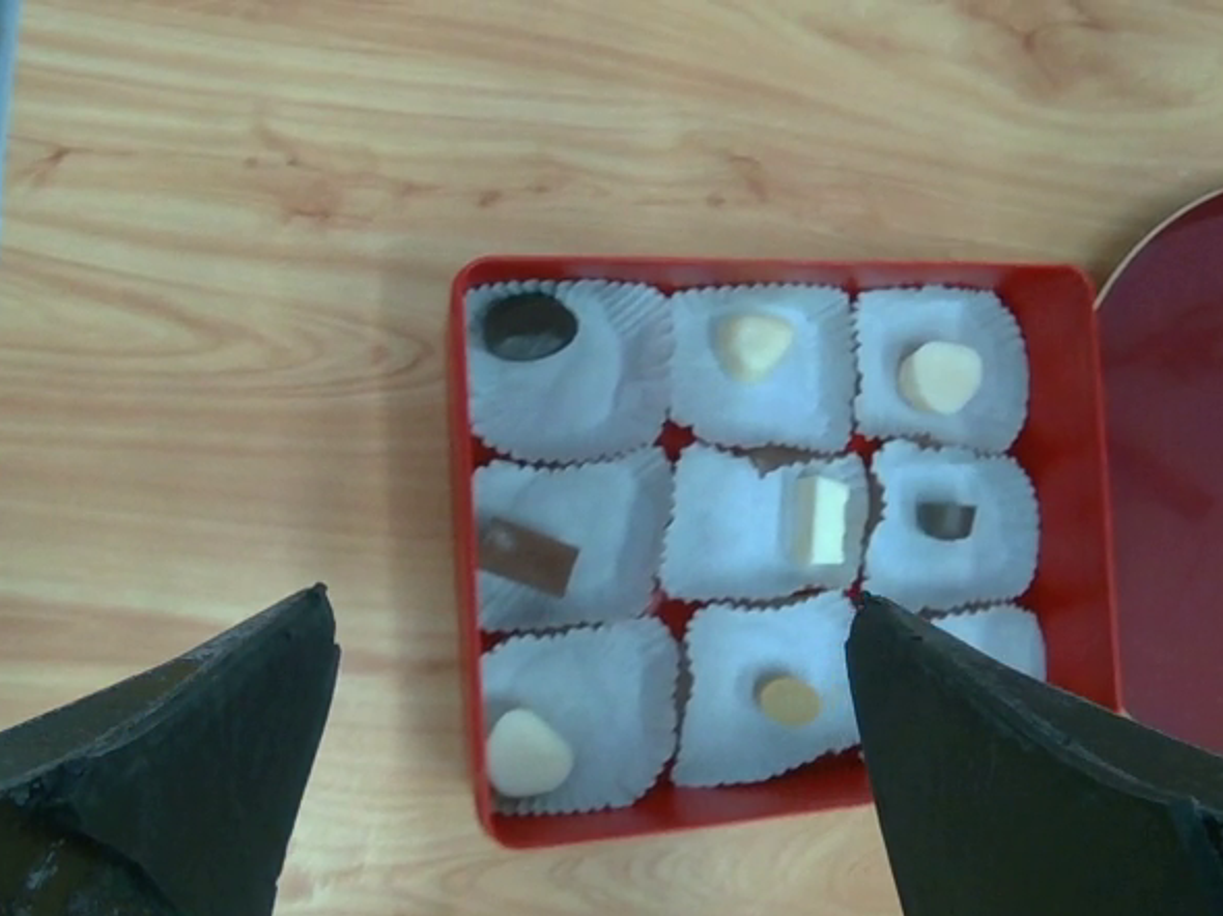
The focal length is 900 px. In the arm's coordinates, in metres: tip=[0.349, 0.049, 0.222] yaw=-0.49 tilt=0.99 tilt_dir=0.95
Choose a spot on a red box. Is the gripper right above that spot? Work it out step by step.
Red box: pixel (1049, 295)
Spot straight below the gripper: (492, 593)
Error right in the picture ≈ 0.222 m
Error up in the picture ≈ 0.123 m
Picture right, in the arm's axes = (cos(yaw), sin(yaw)) = (cos(-0.49), sin(-0.49)) = (0.882, -0.471)
Picture up, in the arm's axes = (-sin(yaw), cos(yaw)) = (0.471, 0.882)
Move = error right × picture right + error up × picture up = 0.222 × (0.882, -0.471) + 0.123 × (0.471, 0.882) = (0.254, 0.004) m
Goal = tip + move = (0.349, 0.049) + (0.254, 0.004) = (0.603, 0.053) m
Length of the move = √(0.254² + 0.004²) = 0.254 m
Lined up (within 0.02 m)? 0.254 ≥ 0.02, so no
